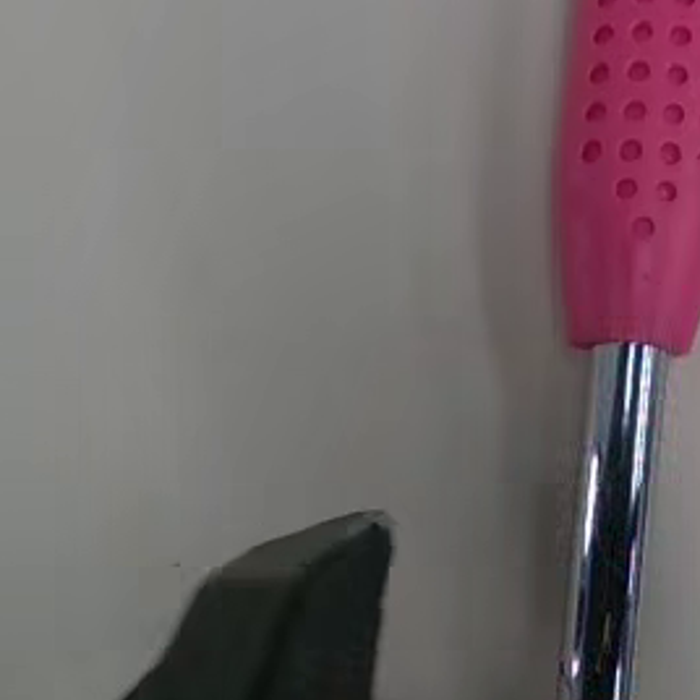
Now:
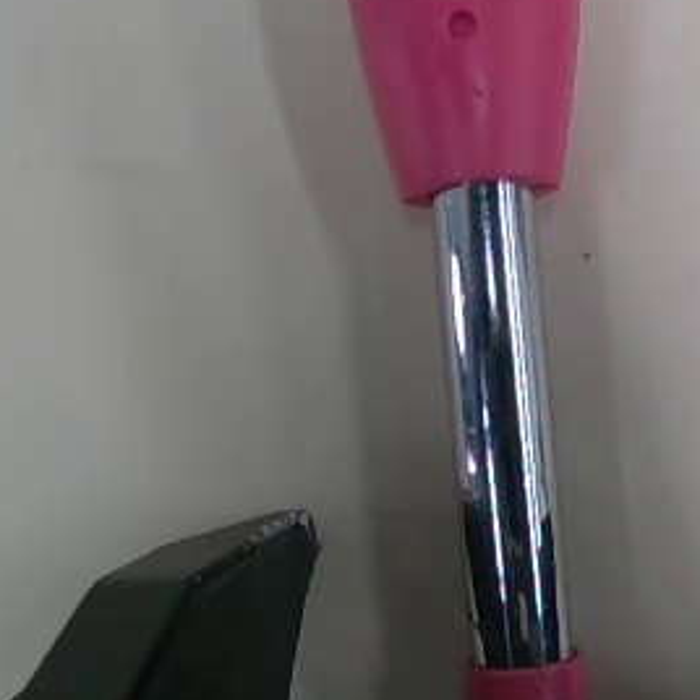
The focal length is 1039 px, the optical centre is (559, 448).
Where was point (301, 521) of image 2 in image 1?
on the gripper
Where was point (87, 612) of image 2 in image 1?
on the gripper
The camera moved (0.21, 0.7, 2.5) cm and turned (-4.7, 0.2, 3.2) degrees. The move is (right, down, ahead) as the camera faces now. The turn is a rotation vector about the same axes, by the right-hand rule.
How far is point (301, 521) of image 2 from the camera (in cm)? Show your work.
Same point in image 1: it moves with the camera, so can't triangulate
Depth: about 9.8 cm
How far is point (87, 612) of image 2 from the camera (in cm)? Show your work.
Same point in image 1: it moves with the camera, so can't triangulate
Depth: about 7.1 cm
